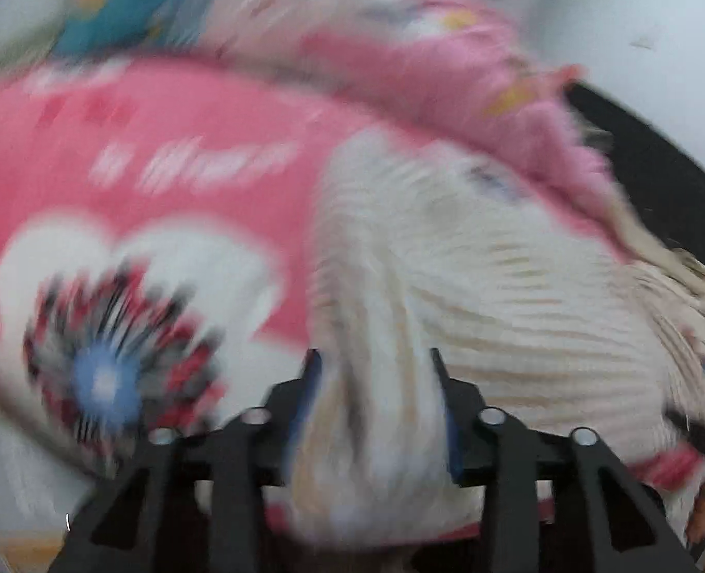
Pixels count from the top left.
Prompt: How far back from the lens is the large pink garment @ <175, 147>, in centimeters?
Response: 26.0 cm

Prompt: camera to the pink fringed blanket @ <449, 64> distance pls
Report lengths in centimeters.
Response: 43.6 cm

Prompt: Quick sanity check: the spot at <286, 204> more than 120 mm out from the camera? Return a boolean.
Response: true

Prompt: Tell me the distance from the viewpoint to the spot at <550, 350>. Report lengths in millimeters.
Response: 183 mm

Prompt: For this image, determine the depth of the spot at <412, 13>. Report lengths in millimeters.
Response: 401 mm

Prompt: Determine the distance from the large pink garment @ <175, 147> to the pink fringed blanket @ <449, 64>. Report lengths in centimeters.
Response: 45.7 cm

